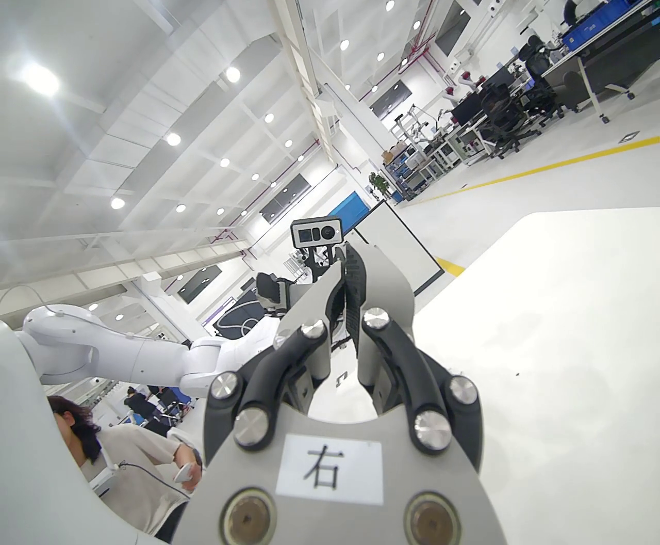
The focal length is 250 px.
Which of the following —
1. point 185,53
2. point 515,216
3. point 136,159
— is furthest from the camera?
point 136,159

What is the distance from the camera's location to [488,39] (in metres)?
4.79

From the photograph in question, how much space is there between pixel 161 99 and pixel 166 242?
11.361ft

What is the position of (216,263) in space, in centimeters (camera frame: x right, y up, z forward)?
(-309.2, -1.4, 640.1)

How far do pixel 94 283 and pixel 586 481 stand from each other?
613.0cm

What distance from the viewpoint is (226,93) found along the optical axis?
362.7 centimetres

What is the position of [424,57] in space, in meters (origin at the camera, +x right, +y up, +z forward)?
(2.274, 5.236, 5.977)

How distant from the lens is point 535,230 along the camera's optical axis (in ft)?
1.50

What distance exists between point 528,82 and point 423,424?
17.600 feet

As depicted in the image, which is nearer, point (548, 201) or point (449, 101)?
point (548, 201)

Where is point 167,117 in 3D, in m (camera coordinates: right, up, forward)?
(-2.335, 2.023, 3.237)

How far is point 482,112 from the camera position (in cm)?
408.5

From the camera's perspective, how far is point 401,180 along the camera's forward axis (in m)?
6.21

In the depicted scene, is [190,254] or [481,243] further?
[190,254]

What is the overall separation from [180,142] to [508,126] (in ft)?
17.25

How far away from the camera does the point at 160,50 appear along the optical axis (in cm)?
249.4

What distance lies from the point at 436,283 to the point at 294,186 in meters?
5.16

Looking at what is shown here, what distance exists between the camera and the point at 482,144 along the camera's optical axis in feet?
14.26

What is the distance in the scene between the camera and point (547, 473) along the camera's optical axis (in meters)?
0.19

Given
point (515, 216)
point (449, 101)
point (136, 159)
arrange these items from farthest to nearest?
point (449, 101) → point (136, 159) → point (515, 216)

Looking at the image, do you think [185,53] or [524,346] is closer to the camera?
[524,346]

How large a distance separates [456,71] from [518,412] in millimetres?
7607

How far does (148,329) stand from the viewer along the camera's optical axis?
5.77 m
